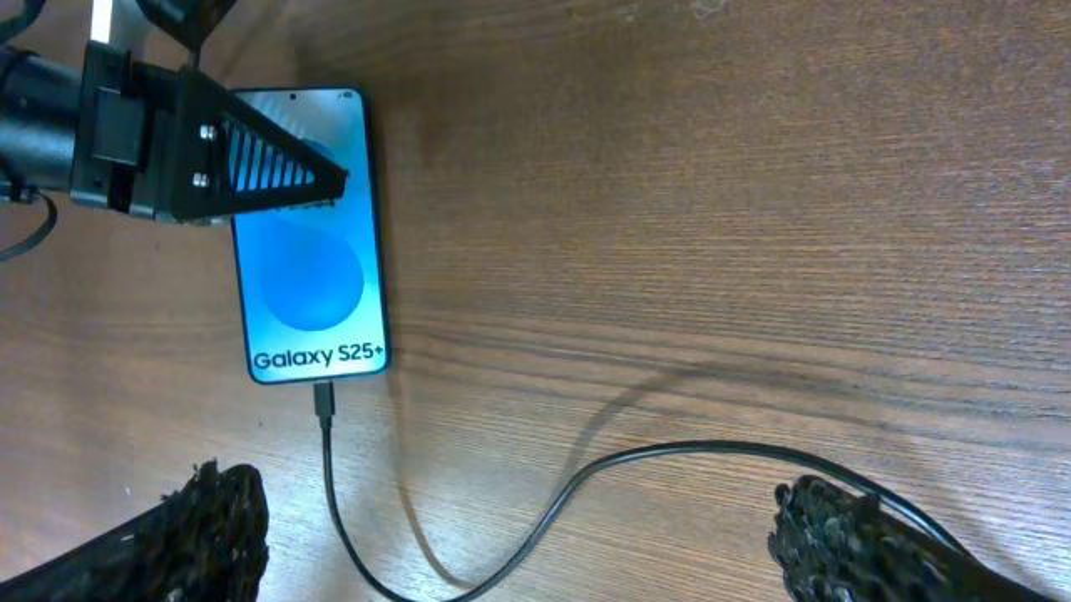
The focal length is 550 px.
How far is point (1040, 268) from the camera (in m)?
0.18
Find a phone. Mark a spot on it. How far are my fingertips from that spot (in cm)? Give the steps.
Where the fingertips would meet: at (529, 498), depth ~ 9.5 cm
Phone: at (307, 248), depth ~ 29.8 cm
Ahead = object depth - fingertip depth = 29.8 - 9.5 = 20.3 cm
Right of the fingertips ~ -12.3 cm
Down from the fingertips ~ -6.3 cm
Straight-line distance = sqrt(ahead**2 + right**2 + down**2) = sqrt(20.3**2 + (-12.3)**2 + (-6.3)**2) = 24.6 cm
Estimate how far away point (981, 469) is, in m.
0.19
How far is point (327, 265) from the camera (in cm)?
29.9
